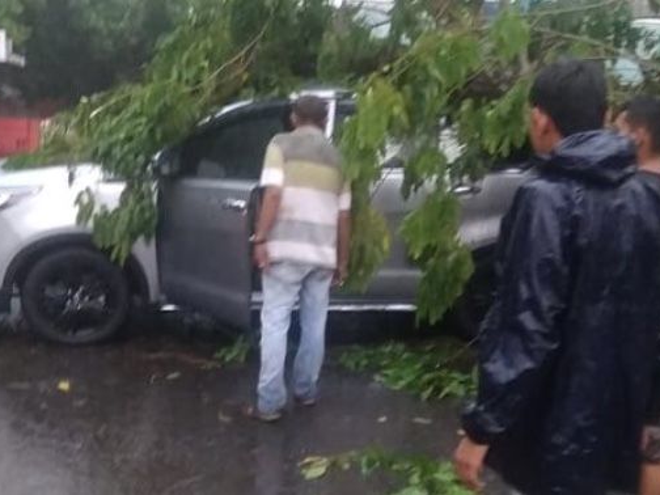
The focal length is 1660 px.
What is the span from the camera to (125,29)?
29.5 metres

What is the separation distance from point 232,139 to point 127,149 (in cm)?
83

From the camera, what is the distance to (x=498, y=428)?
407 centimetres

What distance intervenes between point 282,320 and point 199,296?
1.59 m

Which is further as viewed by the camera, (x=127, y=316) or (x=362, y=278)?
(x=127, y=316)

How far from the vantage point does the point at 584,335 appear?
4.15 meters

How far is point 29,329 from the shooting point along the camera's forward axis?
10.8m

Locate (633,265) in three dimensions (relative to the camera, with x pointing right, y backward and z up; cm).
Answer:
(77, -421, -4)

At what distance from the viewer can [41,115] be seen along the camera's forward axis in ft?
106

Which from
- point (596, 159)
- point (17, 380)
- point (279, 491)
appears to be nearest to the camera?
point (596, 159)

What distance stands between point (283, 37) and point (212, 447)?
238 centimetres

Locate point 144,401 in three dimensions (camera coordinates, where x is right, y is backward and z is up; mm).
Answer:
(-1003, -9029, -833)

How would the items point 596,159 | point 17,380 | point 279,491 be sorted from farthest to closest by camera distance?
1. point 17,380
2. point 279,491
3. point 596,159

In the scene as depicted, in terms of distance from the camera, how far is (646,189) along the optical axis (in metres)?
4.26

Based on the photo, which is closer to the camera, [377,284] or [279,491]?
[279,491]

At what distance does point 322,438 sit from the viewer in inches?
327

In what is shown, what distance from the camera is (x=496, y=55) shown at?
7.82m

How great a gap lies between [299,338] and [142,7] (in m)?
19.8

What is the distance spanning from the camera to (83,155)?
9.92 meters

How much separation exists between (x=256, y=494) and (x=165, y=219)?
3077 millimetres

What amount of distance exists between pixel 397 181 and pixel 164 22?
61.6 ft

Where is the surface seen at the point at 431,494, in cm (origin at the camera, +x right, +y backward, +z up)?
(42, -682, -101)

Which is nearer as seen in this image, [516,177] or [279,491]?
[279,491]
